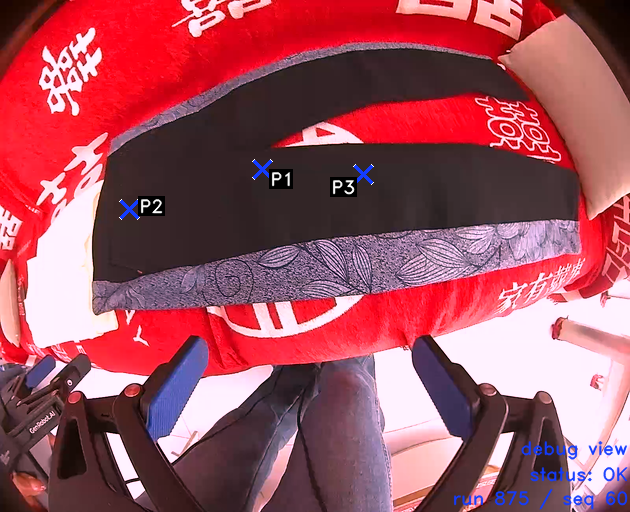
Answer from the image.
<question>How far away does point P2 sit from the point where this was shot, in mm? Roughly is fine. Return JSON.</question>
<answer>{"value_mm": 291}</answer>
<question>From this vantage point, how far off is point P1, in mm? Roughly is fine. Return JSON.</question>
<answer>{"value_mm": 263}</answer>
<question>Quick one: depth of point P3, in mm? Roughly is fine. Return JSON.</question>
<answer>{"value_mm": 242}</answer>
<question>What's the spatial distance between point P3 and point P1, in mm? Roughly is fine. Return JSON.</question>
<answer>{"value_mm": 115}</answer>
